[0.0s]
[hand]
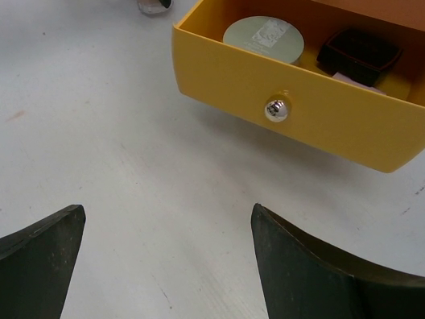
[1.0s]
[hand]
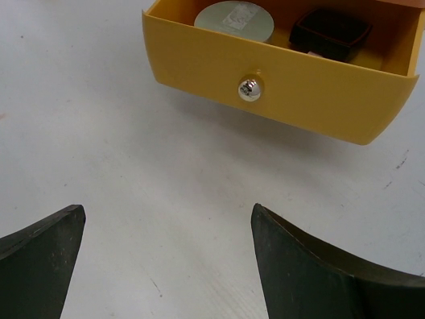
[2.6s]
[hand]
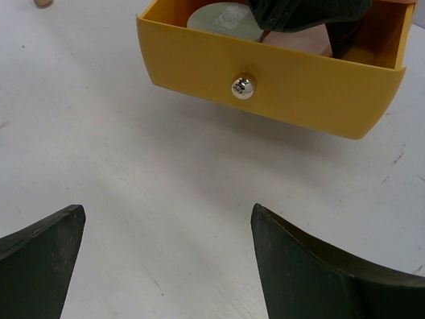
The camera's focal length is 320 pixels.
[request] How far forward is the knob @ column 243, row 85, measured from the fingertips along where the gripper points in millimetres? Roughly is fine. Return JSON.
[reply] {"value_mm": 154}
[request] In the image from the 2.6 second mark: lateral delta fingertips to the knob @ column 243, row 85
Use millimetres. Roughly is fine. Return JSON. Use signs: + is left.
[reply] {"left_mm": -60}
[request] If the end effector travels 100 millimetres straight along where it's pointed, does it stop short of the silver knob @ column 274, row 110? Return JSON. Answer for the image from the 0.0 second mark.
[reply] {"value": true}
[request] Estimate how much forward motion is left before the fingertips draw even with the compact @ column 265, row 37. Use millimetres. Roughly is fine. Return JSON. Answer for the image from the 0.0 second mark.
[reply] {"value_mm": 210}
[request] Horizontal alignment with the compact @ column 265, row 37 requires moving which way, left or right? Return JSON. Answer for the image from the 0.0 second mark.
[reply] {"value": "right"}
